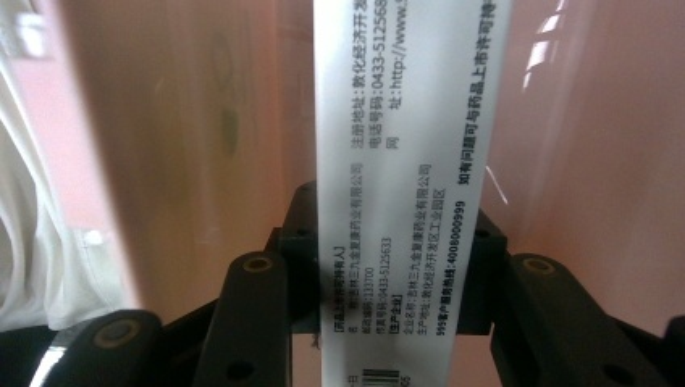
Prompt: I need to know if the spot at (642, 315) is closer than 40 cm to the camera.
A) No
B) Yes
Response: B

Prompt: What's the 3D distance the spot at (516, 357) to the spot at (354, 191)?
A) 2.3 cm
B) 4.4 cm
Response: B

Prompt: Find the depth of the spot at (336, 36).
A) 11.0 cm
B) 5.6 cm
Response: B

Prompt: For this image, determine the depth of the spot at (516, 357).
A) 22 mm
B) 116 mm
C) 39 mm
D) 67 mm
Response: D

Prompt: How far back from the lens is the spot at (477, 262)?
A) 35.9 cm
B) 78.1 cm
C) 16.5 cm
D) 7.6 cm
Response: D

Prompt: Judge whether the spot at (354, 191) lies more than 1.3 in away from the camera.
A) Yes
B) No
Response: A

